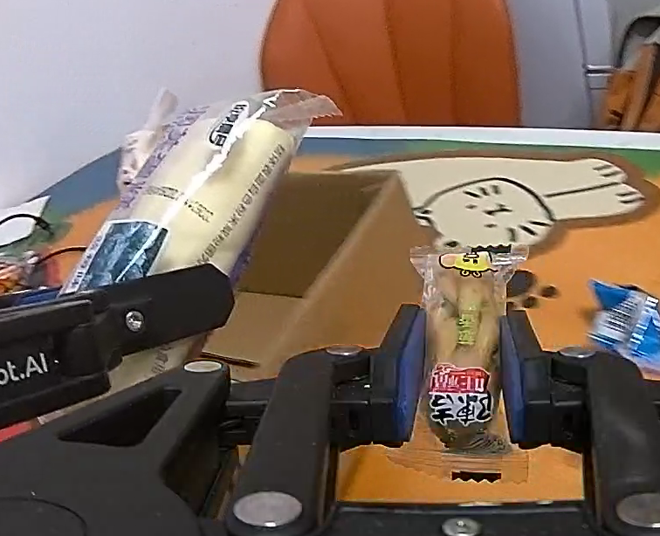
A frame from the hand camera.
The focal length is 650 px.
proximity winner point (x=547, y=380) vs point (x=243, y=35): point (x=547, y=380)
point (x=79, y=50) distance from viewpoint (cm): 90.0
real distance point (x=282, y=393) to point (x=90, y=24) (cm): 96.7
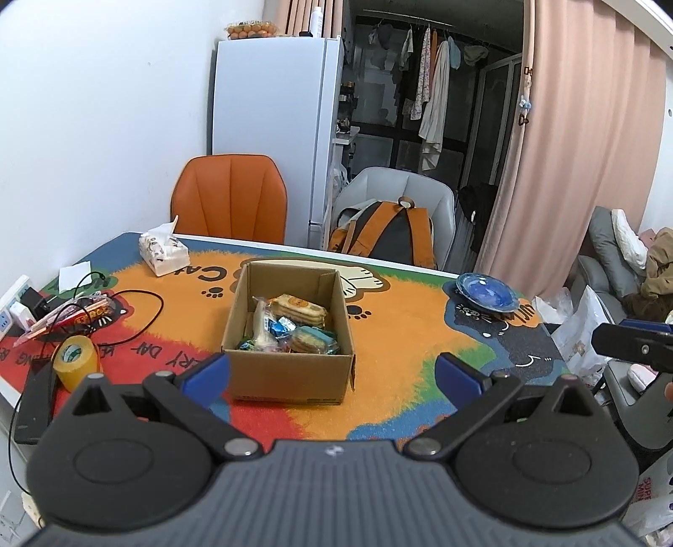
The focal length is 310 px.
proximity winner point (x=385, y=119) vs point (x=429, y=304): point (x=429, y=304)
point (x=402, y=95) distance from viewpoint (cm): 249.2
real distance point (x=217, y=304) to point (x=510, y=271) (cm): 185.5
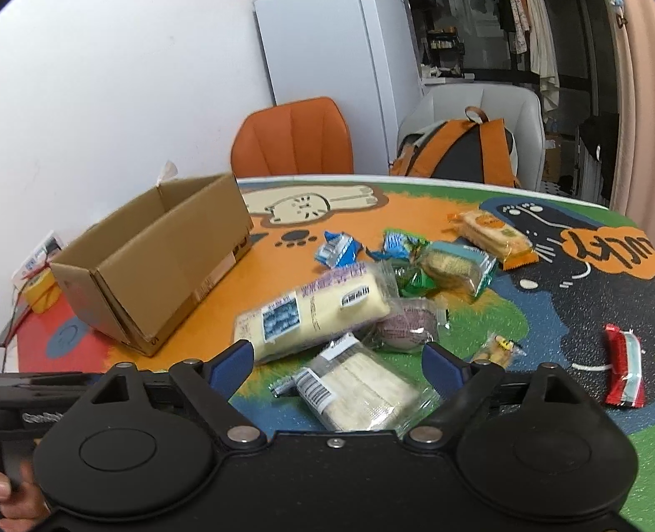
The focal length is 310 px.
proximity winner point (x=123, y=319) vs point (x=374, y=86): point (x=123, y=319)
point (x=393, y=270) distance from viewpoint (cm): 22.7
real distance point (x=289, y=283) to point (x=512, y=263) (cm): 21.0
